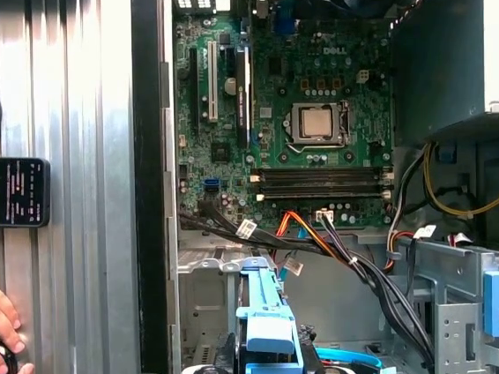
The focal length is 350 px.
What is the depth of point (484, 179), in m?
0.40
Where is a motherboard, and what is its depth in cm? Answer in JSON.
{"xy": [297, 109], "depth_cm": 39.5}
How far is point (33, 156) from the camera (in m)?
0.41
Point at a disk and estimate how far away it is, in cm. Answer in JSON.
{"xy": [271, 340], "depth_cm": 11.8}
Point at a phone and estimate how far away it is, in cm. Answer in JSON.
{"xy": [7, 190], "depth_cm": 39.4}
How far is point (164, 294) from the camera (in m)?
0.24
